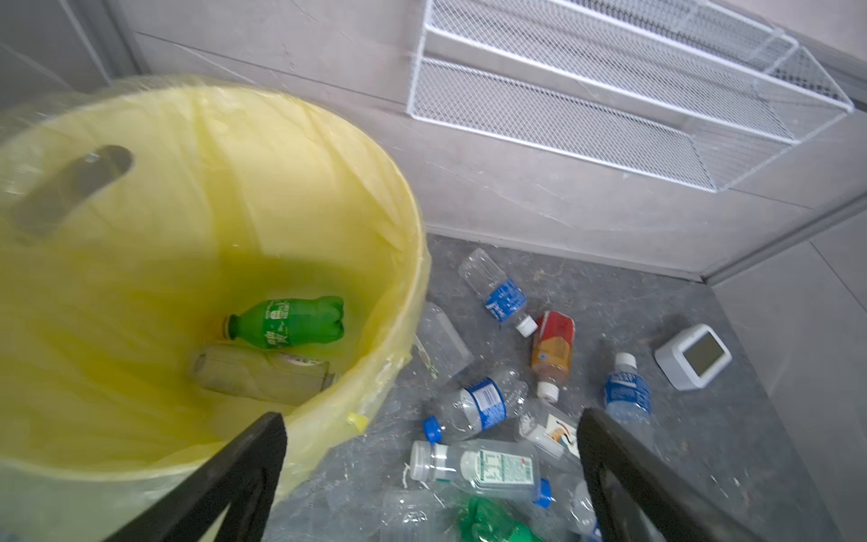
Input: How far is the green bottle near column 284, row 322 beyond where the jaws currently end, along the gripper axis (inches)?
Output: About 9.6 inches along the axis.
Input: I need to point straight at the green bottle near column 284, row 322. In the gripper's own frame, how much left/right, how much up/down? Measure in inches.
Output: It's 7.2 inches to the left and 5.9 inches down.
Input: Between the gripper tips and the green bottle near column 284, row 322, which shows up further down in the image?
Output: The gripper tips are further down in the image.
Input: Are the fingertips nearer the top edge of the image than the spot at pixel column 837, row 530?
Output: Yes.
